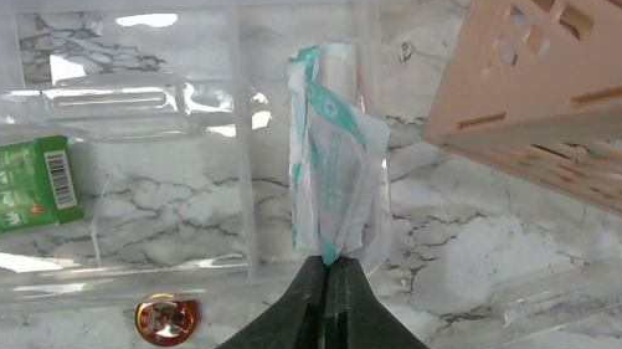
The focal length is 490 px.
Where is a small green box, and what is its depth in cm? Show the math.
Pixel: (10, 189)
Edge pixels: (2, 145), (19, 229)
Apparent span = sqrt((19 - 2)^2 + (229 - 145)^2) = 86 px
Real span ≈ 3.2 cm
Depth = focal length * real span / apparent span = 490 * 3.2 / 86 = 18.2 cm
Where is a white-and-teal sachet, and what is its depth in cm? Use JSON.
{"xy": [333, 154], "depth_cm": 13.1}
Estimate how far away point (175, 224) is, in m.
0.214
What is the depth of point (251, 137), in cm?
21.3
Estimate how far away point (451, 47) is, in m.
0.219
